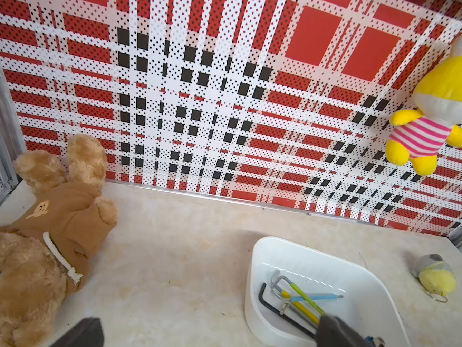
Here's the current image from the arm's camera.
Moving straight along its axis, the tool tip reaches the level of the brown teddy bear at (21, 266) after 13.9 cm.
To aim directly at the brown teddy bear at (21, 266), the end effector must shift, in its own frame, down.
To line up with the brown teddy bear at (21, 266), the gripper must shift left.
